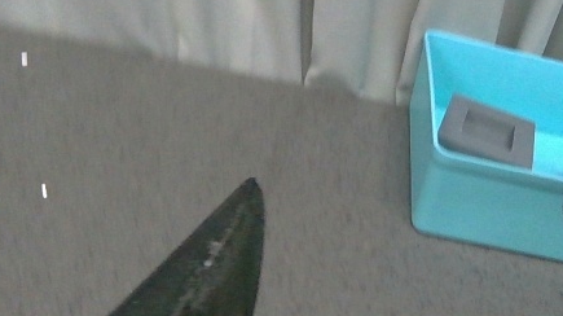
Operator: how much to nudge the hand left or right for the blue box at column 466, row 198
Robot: right by 8.5 cm
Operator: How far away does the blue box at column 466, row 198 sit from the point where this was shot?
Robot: 45.1 cm
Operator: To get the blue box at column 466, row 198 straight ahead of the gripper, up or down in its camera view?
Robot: down
